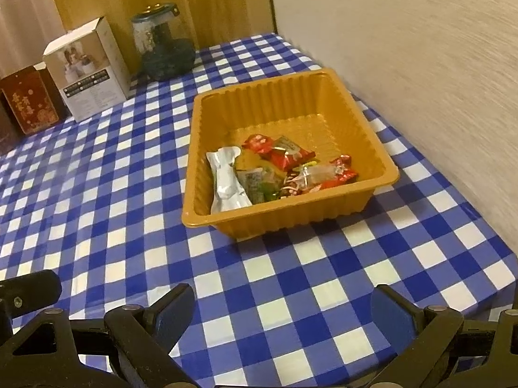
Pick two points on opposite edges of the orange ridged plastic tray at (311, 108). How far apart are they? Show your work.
True size ≈ 20.7 cm
Edges: (187, 173), (372, 130)
Size in the image = √((372 − 187)² + (173 − 130)²) = 190 px
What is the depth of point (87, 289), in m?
0.355
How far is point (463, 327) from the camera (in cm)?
8.3
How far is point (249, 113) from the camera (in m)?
0.514
